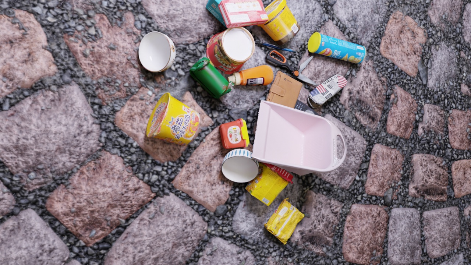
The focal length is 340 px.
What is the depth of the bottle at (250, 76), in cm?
109.8
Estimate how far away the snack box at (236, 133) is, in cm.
106.2
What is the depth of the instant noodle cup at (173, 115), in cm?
96.7
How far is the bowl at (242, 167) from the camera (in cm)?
105.8
